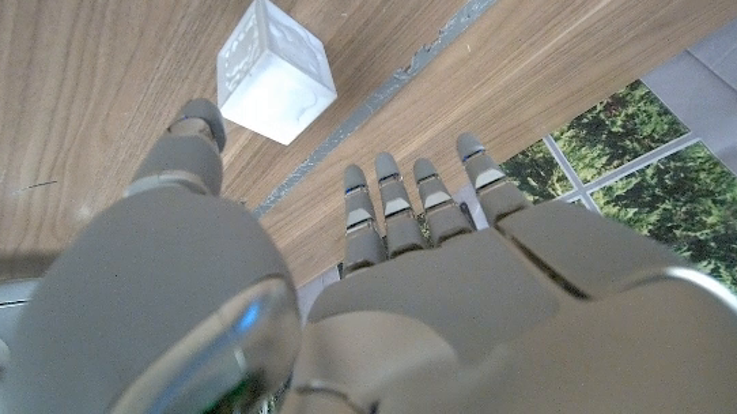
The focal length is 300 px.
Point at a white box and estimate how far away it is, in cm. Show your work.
Location: (276, 85)
Edges: (226, 43), (319, 114)
Size in the image = sqrt((319 - 226)^2 + (114 - 43)^2) = 117 px
Actual size ≈ 7.4 cm
Distance = focal length * actual size / size in the image = 300 * 7.4 / 117 = 19.0 cm
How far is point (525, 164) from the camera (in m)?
0.437
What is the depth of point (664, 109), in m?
0.351
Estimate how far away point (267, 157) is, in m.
0.313
